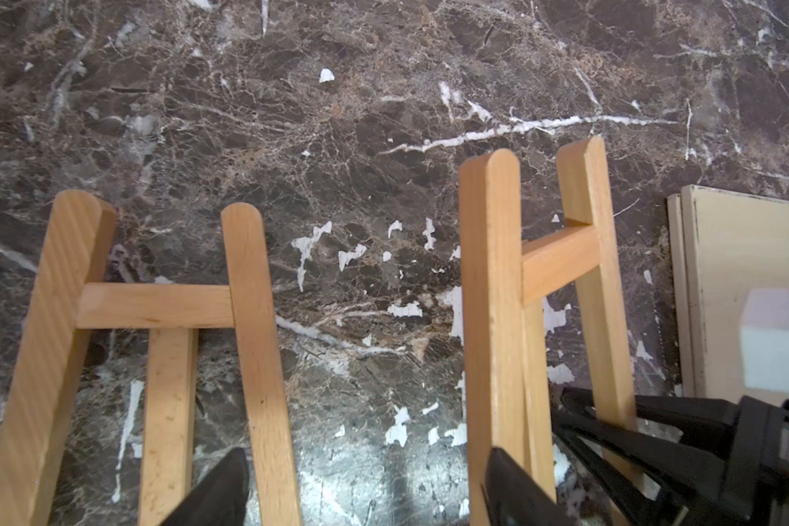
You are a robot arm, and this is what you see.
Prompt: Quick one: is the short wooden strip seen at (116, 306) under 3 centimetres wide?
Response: Yes.

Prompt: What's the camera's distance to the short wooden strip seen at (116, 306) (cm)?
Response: It's 14.0 centimetres away.

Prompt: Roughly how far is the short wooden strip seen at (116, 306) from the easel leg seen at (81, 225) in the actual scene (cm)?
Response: I get 3.5 centimetres.

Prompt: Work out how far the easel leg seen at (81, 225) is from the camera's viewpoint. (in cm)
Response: I'd say 13.7 centimetres.

